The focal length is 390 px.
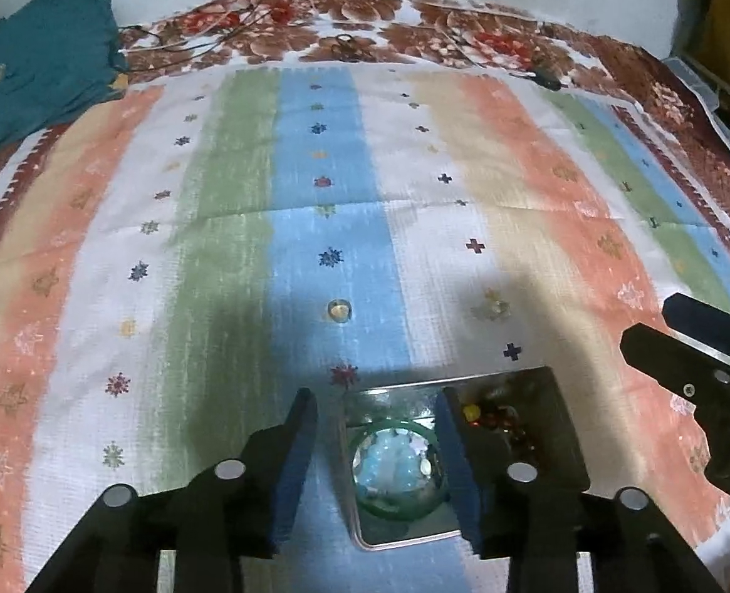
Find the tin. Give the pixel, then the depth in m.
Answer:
[557, 394], 0.224 m

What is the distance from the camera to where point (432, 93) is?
0.57m

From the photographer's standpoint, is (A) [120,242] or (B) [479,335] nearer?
(B) [479,335]

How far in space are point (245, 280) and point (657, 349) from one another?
30.9cm

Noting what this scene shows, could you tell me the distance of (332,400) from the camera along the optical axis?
278 mm

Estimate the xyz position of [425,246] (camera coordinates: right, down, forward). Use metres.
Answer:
(0.058, -0.048, 0.366)

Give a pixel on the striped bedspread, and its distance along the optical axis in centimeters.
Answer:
(331, 218), 38.3 centimeters

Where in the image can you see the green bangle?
(400,510)

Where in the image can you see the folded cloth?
[43, 74]

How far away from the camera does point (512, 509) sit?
0.224 feet

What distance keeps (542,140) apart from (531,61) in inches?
14.55

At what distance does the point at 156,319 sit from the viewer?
0.30 metres

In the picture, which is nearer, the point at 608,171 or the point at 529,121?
the point at 608,171

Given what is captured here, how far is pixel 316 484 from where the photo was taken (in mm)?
236

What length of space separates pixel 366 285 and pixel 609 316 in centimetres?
25.3

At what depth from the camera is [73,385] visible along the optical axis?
253mm

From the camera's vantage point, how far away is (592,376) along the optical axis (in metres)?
0.30

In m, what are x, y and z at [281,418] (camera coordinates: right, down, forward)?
(-0.060, 0.087, 0.262)

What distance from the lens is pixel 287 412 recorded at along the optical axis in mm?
266

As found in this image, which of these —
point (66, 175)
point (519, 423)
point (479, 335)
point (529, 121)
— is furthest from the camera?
point (529, 121)

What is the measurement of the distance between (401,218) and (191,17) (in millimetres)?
817
